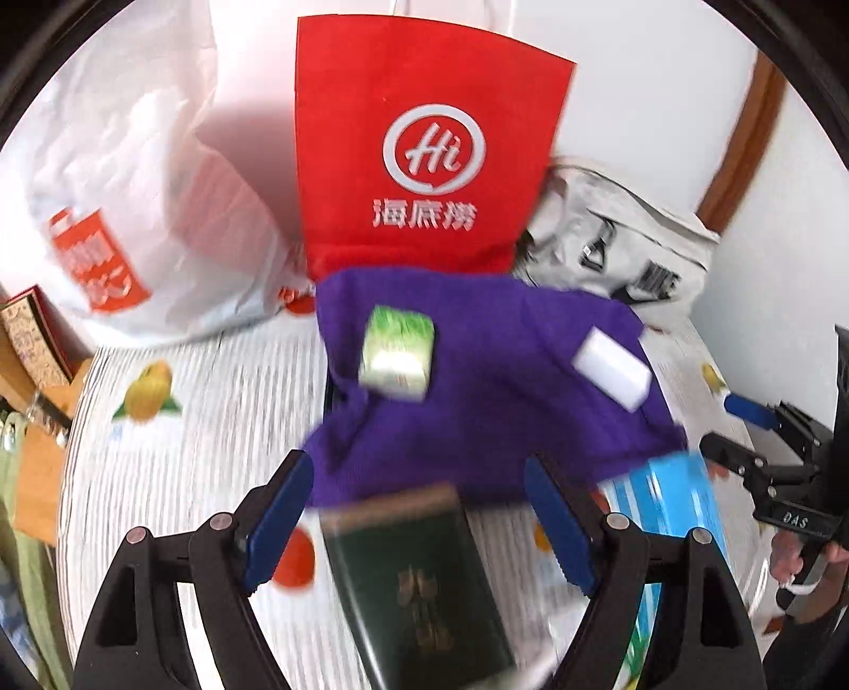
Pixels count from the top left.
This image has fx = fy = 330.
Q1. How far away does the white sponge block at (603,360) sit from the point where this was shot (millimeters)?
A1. 284 millimeters

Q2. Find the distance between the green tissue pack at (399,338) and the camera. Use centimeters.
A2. 27.0 centimeters

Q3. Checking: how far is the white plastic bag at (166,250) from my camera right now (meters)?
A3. 0.159 meters

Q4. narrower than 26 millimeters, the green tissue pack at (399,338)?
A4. no

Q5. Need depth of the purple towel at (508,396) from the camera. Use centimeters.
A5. 28.2 centimeters

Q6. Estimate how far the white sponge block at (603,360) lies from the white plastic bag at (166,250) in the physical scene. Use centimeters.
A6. 37.8 centimeters

